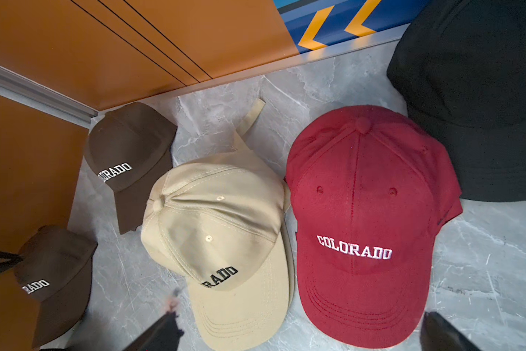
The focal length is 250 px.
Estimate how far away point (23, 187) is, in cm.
54.8
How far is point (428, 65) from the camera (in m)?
0.272
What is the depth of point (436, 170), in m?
0.253
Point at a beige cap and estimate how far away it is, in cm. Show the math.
Position in the image: (213, 217)
Opposite edges: (182, 164), (282, 321)
Span in pixels = √((282 - 182)² + (321 - 164)²) = 186 px
Actual span ≈ 23.2 cm
Depth = focal length · actual span / span in pixels = 250 · 23.2 / 186 = 31.2 cm
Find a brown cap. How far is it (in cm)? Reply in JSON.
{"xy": [53, 271], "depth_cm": 48.7}
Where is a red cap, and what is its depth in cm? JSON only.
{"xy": [374, 187], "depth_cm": 22.8}
